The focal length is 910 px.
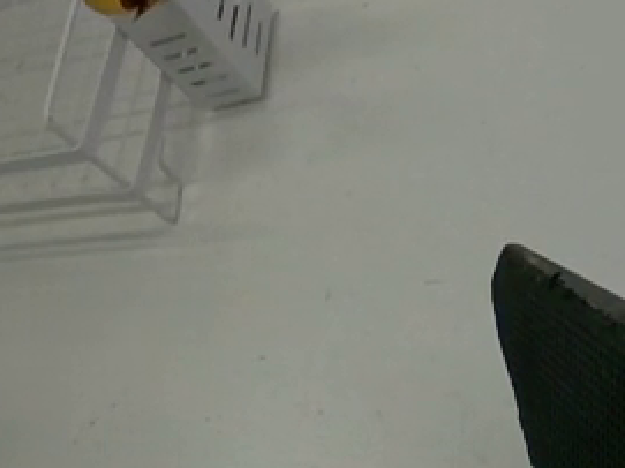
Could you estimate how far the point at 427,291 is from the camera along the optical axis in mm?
513

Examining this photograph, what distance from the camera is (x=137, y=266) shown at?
612 mm

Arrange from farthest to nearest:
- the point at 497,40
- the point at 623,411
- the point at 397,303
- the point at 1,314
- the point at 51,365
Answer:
1. the point at 1,314
2. the point at 51,365
3. the point at 497,40
4. the point at 397,303
5. the point at 623,411

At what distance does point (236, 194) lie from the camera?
0.60 meters

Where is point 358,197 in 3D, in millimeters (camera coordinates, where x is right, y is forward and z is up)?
(27, 560, 23)

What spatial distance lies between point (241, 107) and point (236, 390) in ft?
0.67

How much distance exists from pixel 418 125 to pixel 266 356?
167mm

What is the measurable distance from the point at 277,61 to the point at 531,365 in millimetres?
524

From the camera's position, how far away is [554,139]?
519mm

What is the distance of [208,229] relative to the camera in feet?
1.97

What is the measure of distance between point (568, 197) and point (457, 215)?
61mm

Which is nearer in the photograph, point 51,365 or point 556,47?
point 556,47

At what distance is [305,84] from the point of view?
2.026 ft

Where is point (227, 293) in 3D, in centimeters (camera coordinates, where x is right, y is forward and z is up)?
(-5.4, 57.1, -3.7)

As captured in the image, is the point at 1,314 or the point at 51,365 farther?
the point at 1,314

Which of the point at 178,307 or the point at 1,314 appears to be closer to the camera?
the point at 178,307

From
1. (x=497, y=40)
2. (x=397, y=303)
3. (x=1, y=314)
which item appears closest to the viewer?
(x=397, y=303)

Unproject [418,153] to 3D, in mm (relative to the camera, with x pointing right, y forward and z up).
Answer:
(63, 554, 49)

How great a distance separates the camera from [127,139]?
671mm

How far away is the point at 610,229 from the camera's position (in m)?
0.48

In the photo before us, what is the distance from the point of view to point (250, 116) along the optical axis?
62.8 centimetres

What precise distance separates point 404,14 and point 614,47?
0.14m

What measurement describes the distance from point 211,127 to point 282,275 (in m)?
0.14
